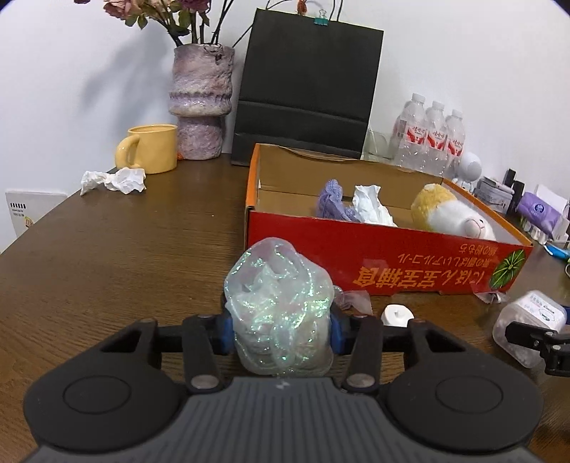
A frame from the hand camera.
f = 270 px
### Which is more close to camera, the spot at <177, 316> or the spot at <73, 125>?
spot at <177, 316>

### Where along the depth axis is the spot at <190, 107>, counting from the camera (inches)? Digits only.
17.0

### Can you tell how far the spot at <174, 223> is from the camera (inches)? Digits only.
11.1

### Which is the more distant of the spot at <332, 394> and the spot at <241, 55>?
spot at <241, 55>

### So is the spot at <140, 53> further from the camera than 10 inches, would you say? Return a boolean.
true

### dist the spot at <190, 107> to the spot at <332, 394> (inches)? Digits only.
20.0

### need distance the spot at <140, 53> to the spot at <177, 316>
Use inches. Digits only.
25.4

